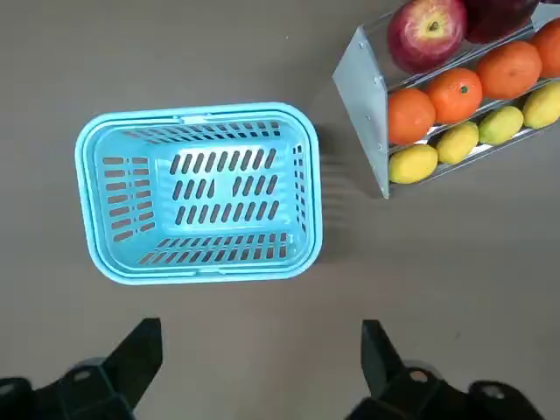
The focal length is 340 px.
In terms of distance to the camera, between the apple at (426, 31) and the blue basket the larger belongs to the blue basket.
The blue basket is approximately 13 inches in width.
